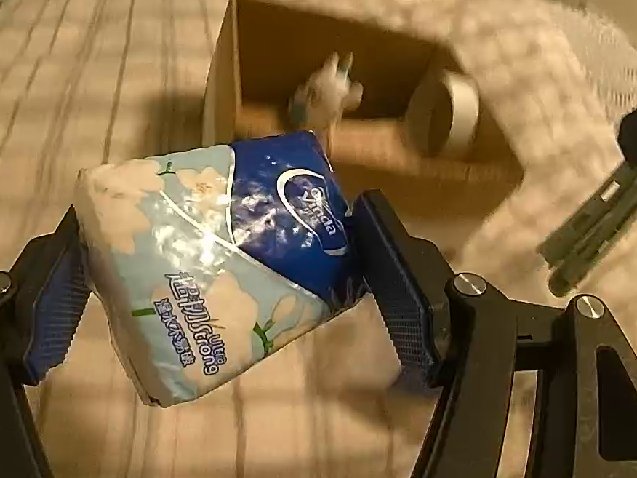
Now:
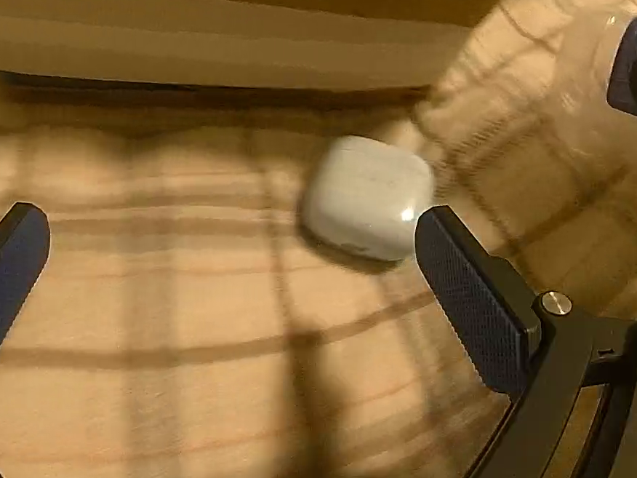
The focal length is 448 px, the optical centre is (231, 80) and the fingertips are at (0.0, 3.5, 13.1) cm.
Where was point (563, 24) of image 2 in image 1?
[549, 205]
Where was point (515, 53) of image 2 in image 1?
[512, 230]
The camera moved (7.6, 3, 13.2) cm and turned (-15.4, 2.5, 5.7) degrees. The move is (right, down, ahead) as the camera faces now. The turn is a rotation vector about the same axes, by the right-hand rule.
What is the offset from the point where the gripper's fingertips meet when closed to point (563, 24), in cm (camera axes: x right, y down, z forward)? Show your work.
Same point in image 1: (549, 205)
Lens distortion: too large to triangulate
Depth by eye ≈ 21.2 cm
Right of the camera ≈ 19.9 cm
Down from the camera ≈ -3.4 cm
Offset = (right, down, depth) - fingertips = (19.9, -3.4, 21.2) - (0.0, 3.5, 13.1) = (19.9, -6.9, 8.1) cm
Between the fingers? no
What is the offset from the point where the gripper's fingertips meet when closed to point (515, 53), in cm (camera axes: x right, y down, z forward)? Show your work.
Same point in image 1: (512, 230)
Lens distortion: too large to triangulate
Depth by eye ≈ 21.1 cm
Right of the camera ≈ 15.7 cm
Down from the camera ≈ -1.5 cm
Offset = (right, down, depth) - fingertips = (15.7, -1.5, 21.1) - (0.0, 3.5, 13.1) = (15.7, -5.0, 8.0) cm
Between the fingers? no
